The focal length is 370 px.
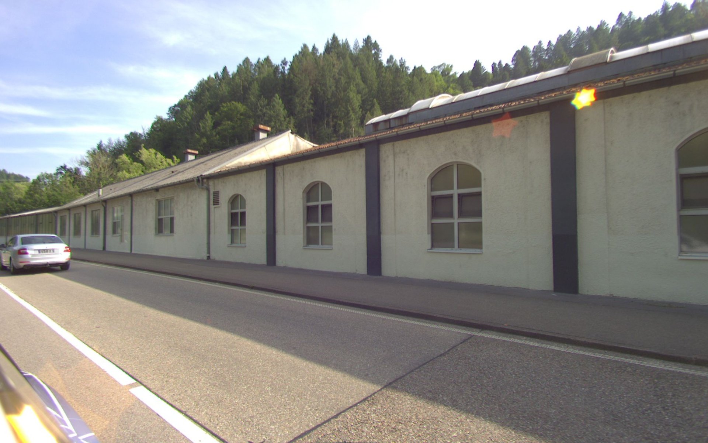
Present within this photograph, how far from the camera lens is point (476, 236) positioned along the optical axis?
954 centimetres

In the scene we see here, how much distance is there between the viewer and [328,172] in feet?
39.3

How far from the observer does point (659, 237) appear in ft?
21.4

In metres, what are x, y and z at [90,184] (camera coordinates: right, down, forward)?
(-50.53, -6.72, 72.07)

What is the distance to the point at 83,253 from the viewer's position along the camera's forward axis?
13040mm

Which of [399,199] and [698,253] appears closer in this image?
[698,253]

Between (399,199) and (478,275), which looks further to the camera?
(399,199)

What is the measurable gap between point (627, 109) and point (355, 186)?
671cm

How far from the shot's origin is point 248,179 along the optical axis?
15.0 meters

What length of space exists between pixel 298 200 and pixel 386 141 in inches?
159

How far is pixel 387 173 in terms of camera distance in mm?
10437

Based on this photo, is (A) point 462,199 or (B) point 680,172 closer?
(B) point 680,172

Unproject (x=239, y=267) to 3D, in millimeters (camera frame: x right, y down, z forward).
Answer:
(-3978, 1658, 13412)

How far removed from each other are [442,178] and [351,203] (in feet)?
9.87

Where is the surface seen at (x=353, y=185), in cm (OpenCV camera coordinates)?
(14, -103, 1128)

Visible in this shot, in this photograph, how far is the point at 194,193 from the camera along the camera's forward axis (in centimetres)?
1796

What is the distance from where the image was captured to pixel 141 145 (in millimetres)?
68418

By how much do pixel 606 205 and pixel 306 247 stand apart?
8.56 m

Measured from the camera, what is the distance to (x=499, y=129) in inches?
330

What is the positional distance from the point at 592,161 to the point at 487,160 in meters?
2.07

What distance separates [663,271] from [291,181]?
34.2ft

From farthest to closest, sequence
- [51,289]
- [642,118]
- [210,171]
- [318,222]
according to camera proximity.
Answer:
1. [210,171]
2. [318,222]
3. [51,289]
4. [642,118]

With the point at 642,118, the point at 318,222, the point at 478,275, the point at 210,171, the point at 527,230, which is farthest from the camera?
the point at 210,171
